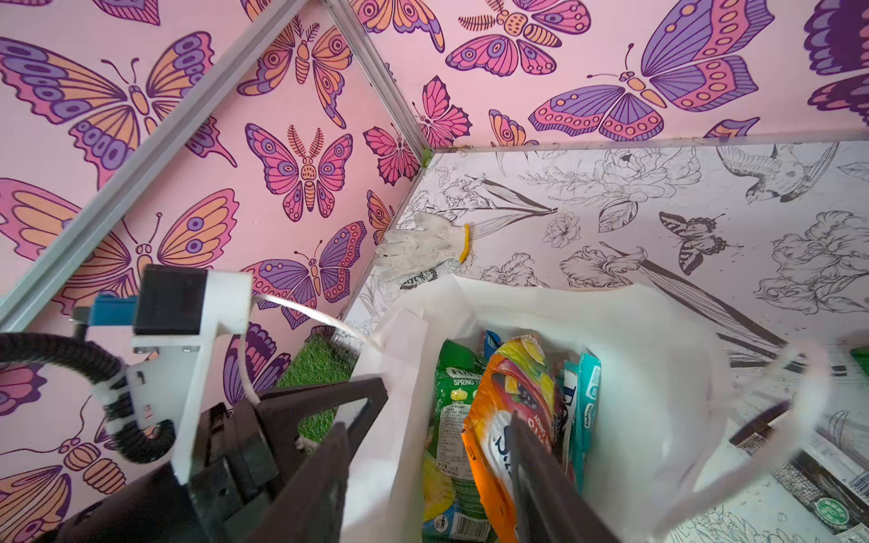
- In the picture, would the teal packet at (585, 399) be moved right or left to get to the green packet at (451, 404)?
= left
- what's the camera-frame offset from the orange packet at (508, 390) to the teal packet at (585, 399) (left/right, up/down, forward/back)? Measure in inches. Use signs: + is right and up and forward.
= (3.2, -0.9, 1.6)
